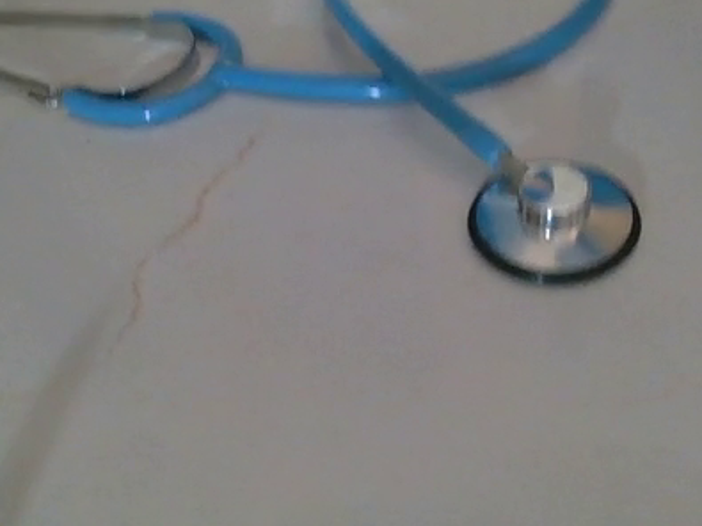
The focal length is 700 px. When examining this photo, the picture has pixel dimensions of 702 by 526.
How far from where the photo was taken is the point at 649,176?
0.202 meters

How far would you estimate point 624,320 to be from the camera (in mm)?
171

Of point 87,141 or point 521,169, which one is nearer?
point 521,169

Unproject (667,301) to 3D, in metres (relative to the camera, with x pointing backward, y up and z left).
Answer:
(-0.173, -0.010, -0.078)

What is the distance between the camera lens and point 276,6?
0.303 meters

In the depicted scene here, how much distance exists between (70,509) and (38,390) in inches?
1.53

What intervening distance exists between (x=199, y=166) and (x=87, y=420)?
0.319 feet

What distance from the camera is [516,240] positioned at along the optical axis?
190 millimetres

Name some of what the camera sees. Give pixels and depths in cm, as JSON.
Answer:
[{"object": "blue stethoscope", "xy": [352, 86], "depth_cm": 24.2}]

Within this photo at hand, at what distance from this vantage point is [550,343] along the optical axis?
17.0 cm

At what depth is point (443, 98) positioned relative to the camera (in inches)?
8.62

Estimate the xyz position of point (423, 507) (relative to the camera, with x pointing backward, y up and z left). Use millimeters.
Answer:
(-146, -52, -16)

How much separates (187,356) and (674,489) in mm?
120

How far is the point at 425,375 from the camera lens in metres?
0.169

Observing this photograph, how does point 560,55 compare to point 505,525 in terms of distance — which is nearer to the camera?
point 505,525

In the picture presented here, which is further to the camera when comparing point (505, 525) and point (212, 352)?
point (212, 352)

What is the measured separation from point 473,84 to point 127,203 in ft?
0.402

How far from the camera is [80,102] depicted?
26.3cm
